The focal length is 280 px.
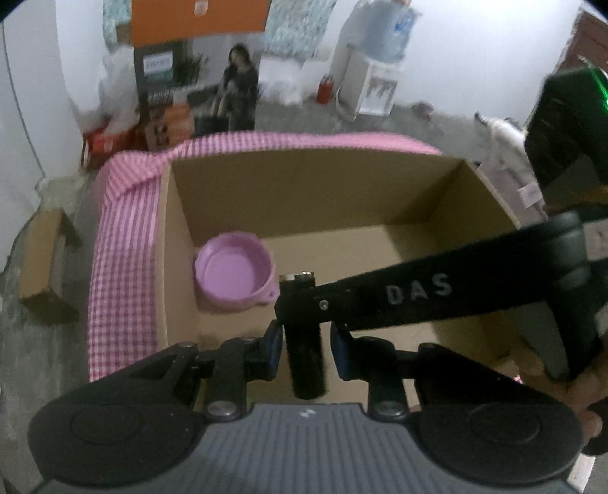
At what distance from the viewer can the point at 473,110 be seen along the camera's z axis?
6.033 ft

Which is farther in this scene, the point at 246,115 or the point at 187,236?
the point at 246,115

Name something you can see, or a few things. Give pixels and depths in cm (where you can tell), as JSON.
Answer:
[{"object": "purple plastic bowl", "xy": [234, 272], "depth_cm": 24.9}, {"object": "pink checked cloth", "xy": [122, 266], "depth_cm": 23.8}, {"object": "open cardboard box", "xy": [312, 198], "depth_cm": 26.9}, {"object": "water dispenser", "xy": [374, 65]}, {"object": "smaller cardboard box", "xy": [42, 262]}]

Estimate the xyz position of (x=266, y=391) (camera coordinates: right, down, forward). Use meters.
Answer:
(-0.032, 0.103, 0.198)

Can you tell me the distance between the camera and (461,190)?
29.1cm

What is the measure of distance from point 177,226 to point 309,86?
1679mm

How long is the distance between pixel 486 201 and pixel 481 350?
165mm

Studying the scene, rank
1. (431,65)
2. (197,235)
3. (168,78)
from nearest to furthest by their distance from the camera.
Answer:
(197,235)
(168,78)
(431,65)

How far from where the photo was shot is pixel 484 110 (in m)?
1.854

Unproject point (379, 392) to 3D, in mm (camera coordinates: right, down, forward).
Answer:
(19, 36, 67)

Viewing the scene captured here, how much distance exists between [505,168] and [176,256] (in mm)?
759

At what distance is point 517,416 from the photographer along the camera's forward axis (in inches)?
1.79

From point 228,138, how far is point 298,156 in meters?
0.200

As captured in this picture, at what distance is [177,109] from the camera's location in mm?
823

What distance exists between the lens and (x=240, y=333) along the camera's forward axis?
231 millimetres

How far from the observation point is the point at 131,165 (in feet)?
1.021

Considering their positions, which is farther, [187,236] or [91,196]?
[91,196]

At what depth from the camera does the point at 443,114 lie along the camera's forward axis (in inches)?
72.66
